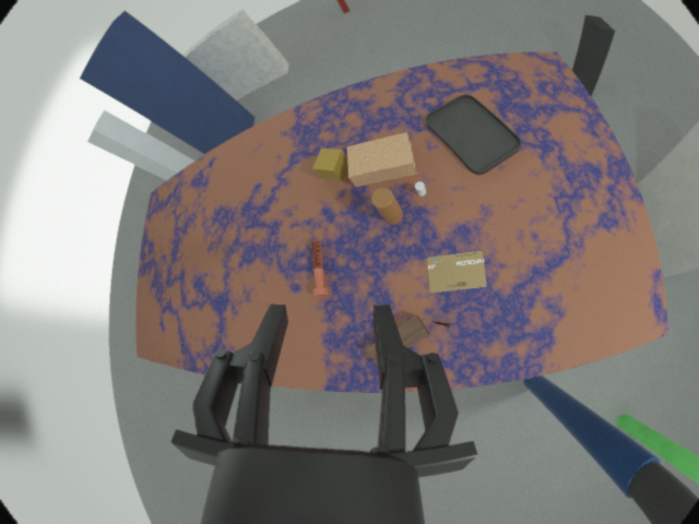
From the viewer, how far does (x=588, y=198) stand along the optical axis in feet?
0.970

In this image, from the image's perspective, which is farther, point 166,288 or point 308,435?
point 308,435

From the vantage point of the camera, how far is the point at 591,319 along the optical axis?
0.268 m

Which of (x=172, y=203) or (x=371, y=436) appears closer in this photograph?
(x=172, y=203)

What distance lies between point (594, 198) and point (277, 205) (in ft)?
1.968

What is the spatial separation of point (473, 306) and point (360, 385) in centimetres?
21.3

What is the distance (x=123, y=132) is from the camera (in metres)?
0.930

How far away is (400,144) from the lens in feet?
1.309

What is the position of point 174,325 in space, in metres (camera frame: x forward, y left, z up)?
(0.600, 0.485, -0.177)

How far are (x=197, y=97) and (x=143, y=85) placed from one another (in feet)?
1.558

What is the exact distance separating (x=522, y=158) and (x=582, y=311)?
0.868 ft

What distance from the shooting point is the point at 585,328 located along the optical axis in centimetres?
27.0

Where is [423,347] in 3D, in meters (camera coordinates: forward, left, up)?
(0.364, -0.109, -0.127)

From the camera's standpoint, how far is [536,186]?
337mm

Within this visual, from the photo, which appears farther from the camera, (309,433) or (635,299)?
(309,433)

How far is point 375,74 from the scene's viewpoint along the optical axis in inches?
64.75

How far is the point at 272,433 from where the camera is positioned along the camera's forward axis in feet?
4.590
